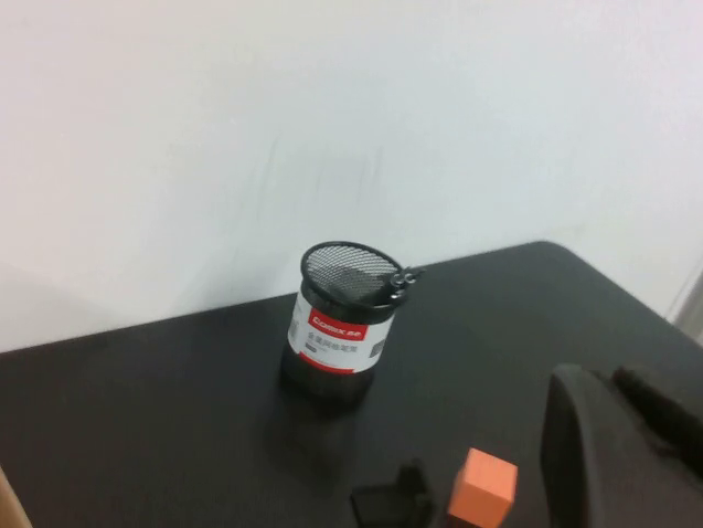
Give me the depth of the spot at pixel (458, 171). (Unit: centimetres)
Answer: 68.5
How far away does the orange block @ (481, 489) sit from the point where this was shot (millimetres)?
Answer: 459
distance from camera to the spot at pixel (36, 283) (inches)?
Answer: 19.2
